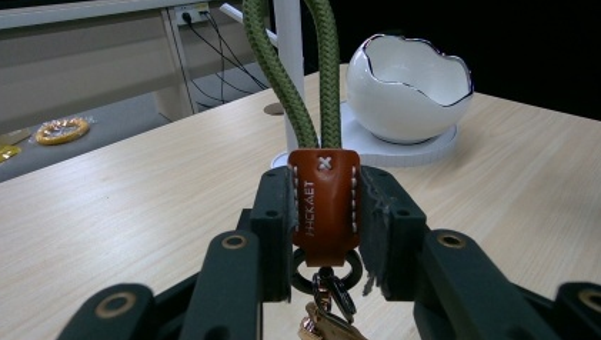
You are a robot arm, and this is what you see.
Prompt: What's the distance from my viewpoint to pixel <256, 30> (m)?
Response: Its depth is about 0.107 m.

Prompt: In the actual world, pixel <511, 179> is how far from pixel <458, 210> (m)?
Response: Looks like 0.082 m.

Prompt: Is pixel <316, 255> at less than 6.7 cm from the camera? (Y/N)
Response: N.

